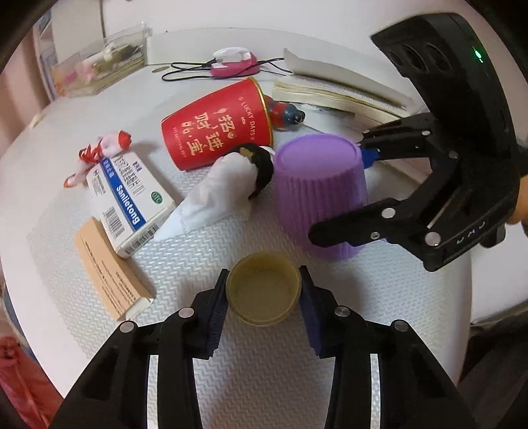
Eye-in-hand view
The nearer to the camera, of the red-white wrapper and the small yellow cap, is the small yellow cap.
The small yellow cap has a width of 0.040 meters.
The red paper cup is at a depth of 0.131 meters.
